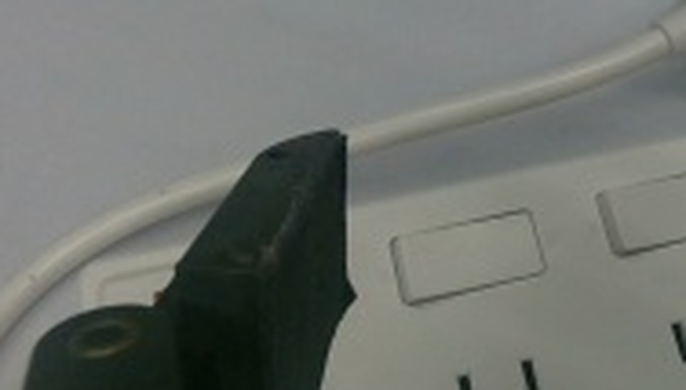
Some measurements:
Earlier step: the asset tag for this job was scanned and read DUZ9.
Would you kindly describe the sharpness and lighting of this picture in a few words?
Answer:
Slightly blurry and dimly lit
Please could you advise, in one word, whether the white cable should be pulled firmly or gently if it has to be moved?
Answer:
Gently
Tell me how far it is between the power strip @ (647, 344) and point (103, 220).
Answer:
I'd say 122 mm.
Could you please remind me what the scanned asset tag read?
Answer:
It read DUZ9
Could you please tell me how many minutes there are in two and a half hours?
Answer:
150 minutes
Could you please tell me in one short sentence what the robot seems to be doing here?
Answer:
The gripper seems to be working at or near a white power strip.
